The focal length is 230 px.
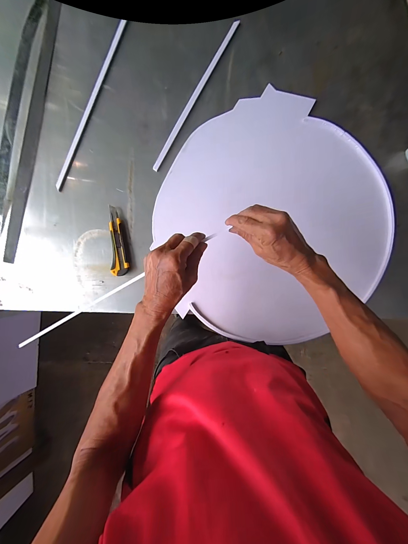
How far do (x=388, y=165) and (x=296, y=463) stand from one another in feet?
2.195

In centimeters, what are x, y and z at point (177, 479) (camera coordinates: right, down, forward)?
(-2.5, 19.9, 21.7)

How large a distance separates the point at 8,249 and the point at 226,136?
60.3 cm

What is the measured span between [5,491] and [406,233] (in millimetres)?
2166

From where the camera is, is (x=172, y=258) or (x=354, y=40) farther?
(x=354, y=40)

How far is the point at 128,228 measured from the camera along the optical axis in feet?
1.819

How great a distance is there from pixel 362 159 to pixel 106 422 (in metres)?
0.707

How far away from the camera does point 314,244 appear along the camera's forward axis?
631 millimetres

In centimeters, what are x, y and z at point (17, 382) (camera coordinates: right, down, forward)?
(-106.6, 62.8, 128.8)

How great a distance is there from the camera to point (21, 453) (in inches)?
52.61

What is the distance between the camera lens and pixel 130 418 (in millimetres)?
329

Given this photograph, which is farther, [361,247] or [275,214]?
[361,247]

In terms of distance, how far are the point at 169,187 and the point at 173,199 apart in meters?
0.030

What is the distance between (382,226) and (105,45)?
76.6 centimetres

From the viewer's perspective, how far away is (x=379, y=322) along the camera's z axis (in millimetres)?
313

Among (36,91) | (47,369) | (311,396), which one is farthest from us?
(47,369)

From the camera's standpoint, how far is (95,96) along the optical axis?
530 millimetres

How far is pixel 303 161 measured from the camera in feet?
1.873

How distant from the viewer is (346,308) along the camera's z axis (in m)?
0.320

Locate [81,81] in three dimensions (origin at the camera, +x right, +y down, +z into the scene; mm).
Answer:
(-285, -445, 526)

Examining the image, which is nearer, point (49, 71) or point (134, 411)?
point (134, 411)

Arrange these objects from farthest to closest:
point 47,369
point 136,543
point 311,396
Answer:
point 47,369
point 311,396
point 136,543

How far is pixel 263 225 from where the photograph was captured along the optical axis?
1.048 ft
